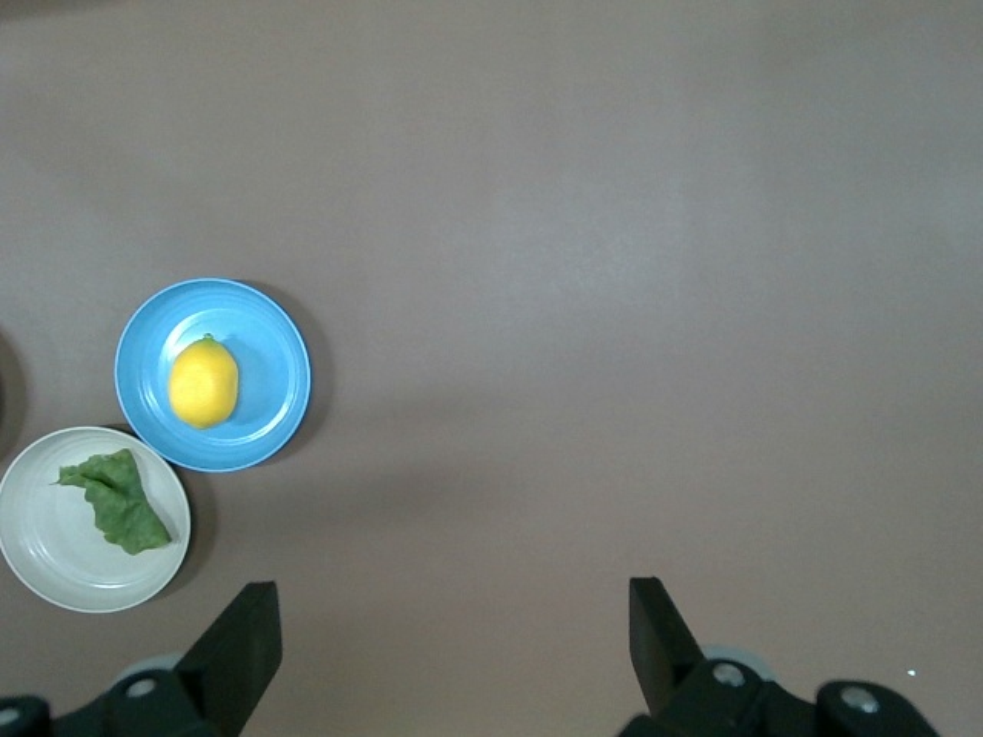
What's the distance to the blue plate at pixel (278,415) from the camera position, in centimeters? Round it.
Somewhere near 62 centimeters.
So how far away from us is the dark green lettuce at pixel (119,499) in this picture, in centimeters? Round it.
Maybe 61 centimeters.
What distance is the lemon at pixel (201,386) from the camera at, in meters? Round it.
Maybe 0.56 meters.
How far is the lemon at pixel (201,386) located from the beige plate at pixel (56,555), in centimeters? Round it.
Around 26 centimeters, point to point.
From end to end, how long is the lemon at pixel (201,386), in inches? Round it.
I make the lemon at pixel (201,386) about 3 inches.
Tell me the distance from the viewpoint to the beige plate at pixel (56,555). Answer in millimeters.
It's about 618 millimeters away.
